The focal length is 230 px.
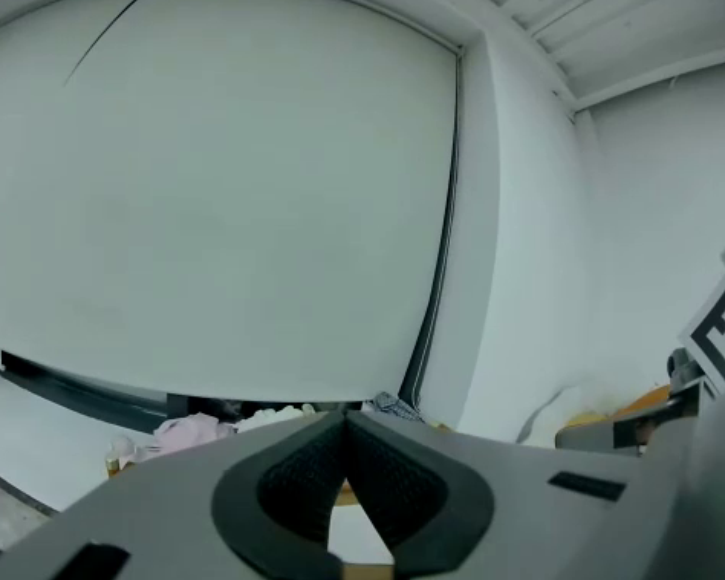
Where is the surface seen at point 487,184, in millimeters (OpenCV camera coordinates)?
(471, -397, 782)

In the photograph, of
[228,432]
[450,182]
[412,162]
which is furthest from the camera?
[450,182]

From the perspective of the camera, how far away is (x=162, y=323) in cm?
52.8

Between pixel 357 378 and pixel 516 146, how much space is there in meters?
1.135

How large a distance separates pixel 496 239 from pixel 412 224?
31.2 centimetres

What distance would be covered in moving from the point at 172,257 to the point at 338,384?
693mm

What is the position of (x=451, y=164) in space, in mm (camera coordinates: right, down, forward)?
(412, -570, 957)

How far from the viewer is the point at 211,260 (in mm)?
584

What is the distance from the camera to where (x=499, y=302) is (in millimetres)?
723

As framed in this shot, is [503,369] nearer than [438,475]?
No

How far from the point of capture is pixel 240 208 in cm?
61.1

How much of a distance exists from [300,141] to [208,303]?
59.2 cm

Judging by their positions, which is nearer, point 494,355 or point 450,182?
point 494,355

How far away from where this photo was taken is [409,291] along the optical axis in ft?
2.938

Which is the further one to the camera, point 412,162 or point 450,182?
point 450,182

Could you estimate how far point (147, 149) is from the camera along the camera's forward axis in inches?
18.48

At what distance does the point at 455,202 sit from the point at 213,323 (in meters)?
1.025

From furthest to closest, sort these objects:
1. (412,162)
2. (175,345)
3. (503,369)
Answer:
1. (412,162)
2. (503,369)
3. (175,345)

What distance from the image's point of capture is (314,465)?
7.6 centimetres

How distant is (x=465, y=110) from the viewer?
92.7cm

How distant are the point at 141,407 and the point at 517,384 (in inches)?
59.22

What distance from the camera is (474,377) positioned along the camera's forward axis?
27.15 inches

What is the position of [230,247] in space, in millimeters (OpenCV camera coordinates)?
(-384, -129, 606)
